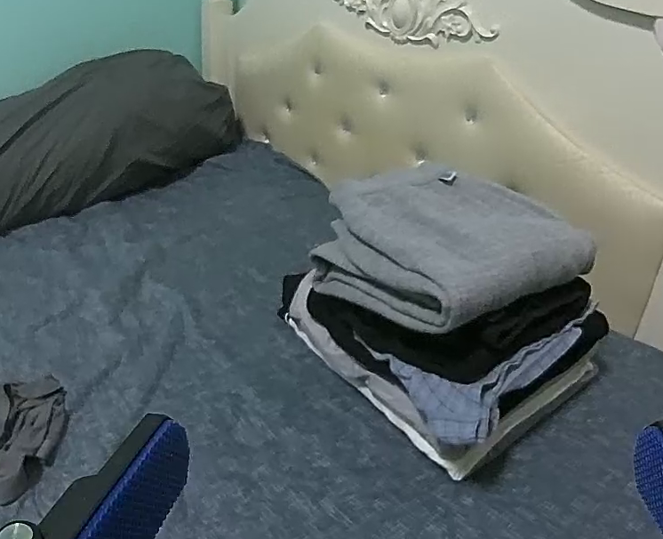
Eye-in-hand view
Query: In this image, is the point at (x=556, y=434) over 130 cm away from the camera? Write 1 for yes and 0 for no.
Result: 0
Query: which is nearer, the point at (x=647, y=76) or the point at (x=414, y=296)
Reply in plain English.
Result: The point at (x=414, y=296), it seems.
Query: closest to cam between the point at (x=354, y=457) and the point at (x=430, y=242)? Reply in plain English.
Result: That would be the point at (x=430, y=242).
Query: At what distance from the camera does the point at (x=434, y=413) appear? Reply in plain English.
Result: The camera is 49.6 cm from the point at (x=434, y=413).
